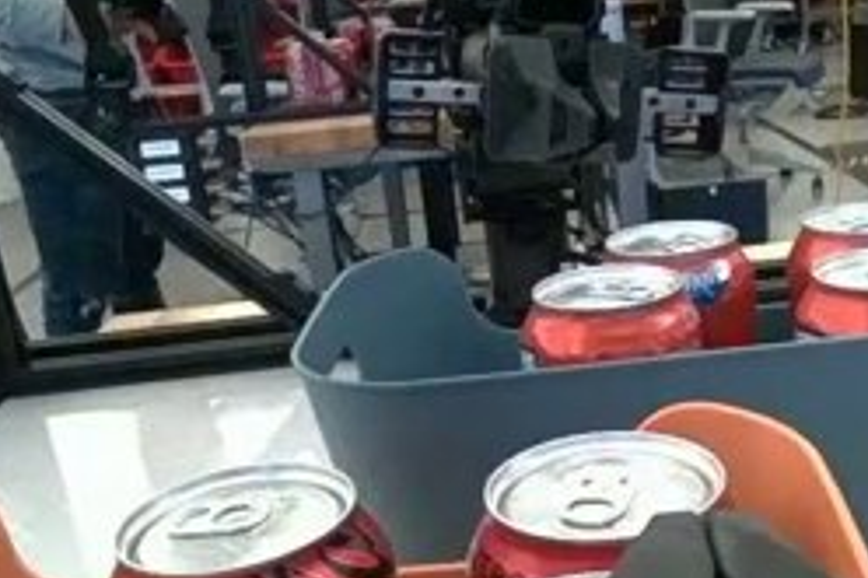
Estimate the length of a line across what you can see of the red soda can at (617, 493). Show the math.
True size ≈ 5.5 cm
Edges: (473, 537), (718, 464)
Size in pixels = √((718 − 473)² + (537 − 464)²) = 256 px
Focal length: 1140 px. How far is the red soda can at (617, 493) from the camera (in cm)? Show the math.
Depth = focal length × true size / size in pixels = 1140 × 5.5 / 256 = 24.5 cm
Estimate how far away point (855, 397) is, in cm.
36.4
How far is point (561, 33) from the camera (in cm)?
54.6
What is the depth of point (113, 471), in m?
0.56
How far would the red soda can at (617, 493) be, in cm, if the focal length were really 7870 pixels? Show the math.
Depth = focal length × true size / size in pixels = 7870 × 5.5 / 256 = 169.1 cm
